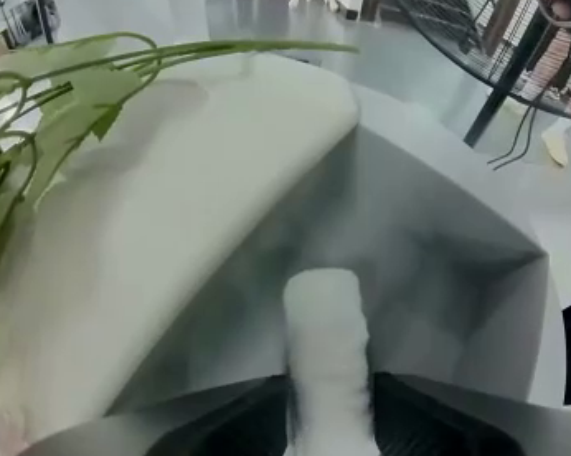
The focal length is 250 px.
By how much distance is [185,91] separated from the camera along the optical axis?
4.92 inches

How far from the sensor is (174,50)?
0.10 metres

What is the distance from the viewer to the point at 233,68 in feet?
0.42

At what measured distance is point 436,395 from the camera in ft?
0.20

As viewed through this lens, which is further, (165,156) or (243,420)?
(165,156)

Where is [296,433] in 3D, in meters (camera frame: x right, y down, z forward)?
(0.002, 0.095, 0.094)

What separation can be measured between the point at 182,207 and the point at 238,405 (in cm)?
7.4

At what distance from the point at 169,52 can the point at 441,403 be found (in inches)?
6.90

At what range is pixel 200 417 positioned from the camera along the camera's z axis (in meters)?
0.06

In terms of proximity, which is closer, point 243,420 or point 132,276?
point 243,420

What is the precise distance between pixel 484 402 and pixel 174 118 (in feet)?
0.55

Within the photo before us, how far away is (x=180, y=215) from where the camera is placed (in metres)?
0.10

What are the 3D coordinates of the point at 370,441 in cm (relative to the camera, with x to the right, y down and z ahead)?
(3.5, 9.8, 8.6)

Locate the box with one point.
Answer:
[453,223]

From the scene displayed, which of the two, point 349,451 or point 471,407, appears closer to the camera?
point 471,407

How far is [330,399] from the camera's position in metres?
0.09

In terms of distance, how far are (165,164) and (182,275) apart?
0.166ft

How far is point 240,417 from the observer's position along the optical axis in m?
0.06
